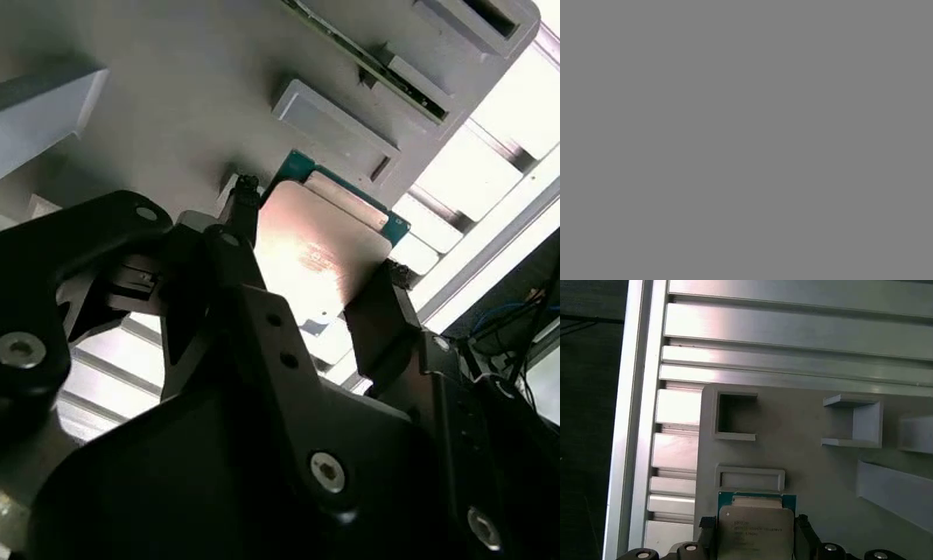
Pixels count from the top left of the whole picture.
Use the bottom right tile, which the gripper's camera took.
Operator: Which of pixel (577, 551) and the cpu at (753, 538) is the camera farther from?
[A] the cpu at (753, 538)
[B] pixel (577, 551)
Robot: B
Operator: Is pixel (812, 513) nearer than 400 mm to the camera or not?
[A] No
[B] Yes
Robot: B
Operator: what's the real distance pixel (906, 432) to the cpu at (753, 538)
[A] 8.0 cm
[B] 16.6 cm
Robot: B
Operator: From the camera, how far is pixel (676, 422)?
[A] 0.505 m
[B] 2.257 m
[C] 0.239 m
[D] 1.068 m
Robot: C
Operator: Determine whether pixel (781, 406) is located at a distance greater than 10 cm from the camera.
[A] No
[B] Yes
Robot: B
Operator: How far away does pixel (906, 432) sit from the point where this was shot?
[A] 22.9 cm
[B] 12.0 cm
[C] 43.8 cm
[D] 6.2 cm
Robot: A
